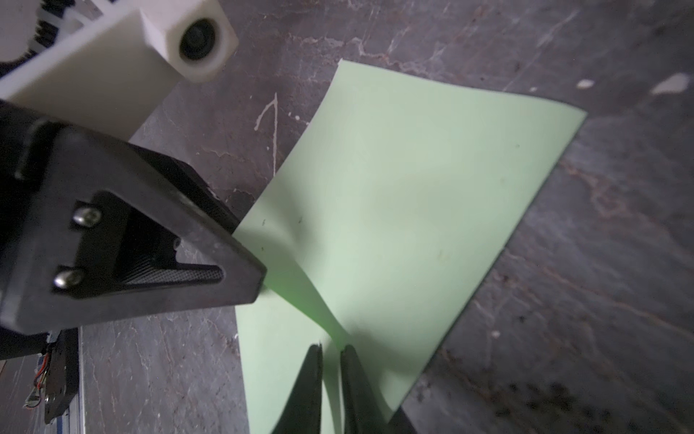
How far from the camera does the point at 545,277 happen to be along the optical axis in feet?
0.23

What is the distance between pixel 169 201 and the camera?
0.09 m

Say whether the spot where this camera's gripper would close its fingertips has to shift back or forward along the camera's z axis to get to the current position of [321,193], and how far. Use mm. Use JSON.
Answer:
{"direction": "forward", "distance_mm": 22}

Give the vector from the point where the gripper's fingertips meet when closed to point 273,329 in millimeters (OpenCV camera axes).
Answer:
(-28, 0, 24)

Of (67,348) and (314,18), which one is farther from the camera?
(67,348)

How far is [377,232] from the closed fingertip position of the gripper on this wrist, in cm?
4.9

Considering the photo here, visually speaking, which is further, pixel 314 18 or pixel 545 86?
pixel 314 18

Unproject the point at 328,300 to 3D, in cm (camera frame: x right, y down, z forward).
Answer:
(-0.2, 3.3, 10.5)

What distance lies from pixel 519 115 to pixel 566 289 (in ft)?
0.17

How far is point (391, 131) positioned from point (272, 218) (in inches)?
2.88

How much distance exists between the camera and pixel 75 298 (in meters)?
0.09

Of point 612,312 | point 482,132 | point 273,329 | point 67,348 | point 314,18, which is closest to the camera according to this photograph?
point 612,312

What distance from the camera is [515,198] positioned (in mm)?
76

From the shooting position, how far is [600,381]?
0.199ft

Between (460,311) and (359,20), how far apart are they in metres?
0.13

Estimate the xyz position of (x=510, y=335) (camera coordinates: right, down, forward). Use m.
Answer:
(0.053, 0.033, 0.071)

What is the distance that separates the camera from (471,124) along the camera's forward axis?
0.09 meters

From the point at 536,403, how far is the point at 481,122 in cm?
8.0

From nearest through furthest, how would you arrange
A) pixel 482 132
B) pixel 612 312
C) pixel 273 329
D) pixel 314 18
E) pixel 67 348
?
pixel 612 312, pixel 482 132, pixel 273 329, pixel 314 18, pixel 67 348

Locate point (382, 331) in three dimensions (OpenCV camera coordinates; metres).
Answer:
(0.019, 0.040, 0.091)

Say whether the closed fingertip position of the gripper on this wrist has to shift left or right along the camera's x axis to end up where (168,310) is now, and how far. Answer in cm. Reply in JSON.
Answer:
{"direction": "left", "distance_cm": 6.4}

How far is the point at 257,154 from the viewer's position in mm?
150

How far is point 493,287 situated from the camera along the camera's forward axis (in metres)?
0.08

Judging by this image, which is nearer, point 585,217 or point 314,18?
point 585,217

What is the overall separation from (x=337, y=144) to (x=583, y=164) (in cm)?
8.6

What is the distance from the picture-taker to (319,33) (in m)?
0.14
